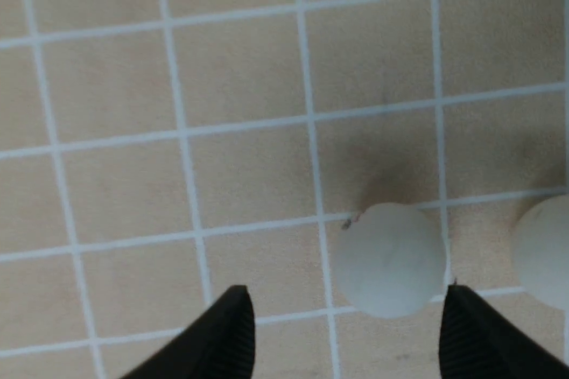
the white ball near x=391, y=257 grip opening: 38 mm
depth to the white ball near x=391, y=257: 154 mm
